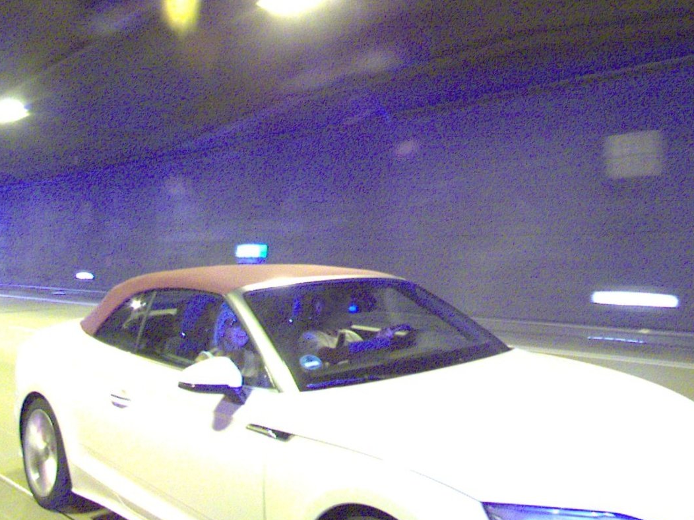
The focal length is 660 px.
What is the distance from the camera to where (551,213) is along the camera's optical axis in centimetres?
1110

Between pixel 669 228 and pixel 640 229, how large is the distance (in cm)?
48

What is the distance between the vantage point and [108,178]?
23289 millimetres

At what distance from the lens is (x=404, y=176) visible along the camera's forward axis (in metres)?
13.7

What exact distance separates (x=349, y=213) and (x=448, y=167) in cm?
287

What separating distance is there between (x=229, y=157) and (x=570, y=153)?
10.1m

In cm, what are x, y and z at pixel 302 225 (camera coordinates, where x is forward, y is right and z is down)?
(1592, -103, -80)

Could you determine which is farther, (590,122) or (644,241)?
(590,122)

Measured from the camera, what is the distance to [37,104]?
16.3 m

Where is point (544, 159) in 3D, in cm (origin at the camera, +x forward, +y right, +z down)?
(1118, 346, -170)

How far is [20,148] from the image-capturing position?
22049mm

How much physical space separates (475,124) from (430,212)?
1.92 m

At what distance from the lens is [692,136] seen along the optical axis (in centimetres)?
939

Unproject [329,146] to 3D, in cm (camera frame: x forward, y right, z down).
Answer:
(1533, -38, -257)

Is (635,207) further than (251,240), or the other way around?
(251,240)

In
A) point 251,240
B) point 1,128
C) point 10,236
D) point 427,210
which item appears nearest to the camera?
point 427,210

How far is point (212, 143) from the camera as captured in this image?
18878mm

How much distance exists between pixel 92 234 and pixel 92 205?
3.31ft

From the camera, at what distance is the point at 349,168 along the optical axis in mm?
14796

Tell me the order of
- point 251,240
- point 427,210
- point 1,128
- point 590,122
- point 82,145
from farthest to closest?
point 82,145 → point 1,128 → point 251,240 → point 427,210 → point 590,122

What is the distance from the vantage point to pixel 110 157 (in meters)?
22.1

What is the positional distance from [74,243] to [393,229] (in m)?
15.5

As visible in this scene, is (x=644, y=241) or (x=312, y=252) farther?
(x=312, y=252)
